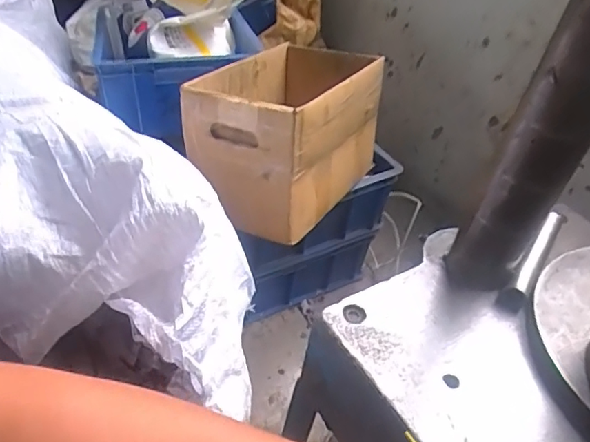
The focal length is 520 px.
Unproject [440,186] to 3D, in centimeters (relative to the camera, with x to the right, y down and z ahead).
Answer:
(37.2, -8.9, 135.2)

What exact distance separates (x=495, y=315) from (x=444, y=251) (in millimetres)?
92

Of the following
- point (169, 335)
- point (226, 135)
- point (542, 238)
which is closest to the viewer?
point (169, 335)

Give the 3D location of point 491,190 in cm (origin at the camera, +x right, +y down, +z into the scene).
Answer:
(18.0, -2.8, 49.0)

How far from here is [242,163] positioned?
70.7 cm

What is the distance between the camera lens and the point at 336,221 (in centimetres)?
95.5

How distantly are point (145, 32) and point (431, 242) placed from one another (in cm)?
63.6

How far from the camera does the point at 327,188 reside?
0.779 m

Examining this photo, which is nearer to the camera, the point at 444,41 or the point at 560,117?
the point at 560,117

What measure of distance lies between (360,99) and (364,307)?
15.32 inches

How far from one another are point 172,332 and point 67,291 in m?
0.118

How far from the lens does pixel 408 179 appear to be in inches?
55.10

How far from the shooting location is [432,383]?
1.504ft

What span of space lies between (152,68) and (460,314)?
0.619m

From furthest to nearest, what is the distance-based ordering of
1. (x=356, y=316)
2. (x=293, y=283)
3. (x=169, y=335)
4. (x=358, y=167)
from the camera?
1. (x=293, y=283)
2. (x=358, y=167)
3. (x=356, y=316)
4. (x=169, y=335)

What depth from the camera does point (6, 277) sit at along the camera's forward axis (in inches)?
17.35

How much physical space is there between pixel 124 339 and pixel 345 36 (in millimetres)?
1288

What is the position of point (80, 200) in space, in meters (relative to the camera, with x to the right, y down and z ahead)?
(-0.197, -0.019, 0.467)

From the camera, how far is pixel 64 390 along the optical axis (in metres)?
0.258

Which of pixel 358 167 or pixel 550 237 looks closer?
pixel 550 237

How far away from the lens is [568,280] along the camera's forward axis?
54.3 centimetres

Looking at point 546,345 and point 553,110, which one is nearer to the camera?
point 553,110

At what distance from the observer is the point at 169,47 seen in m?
0.937
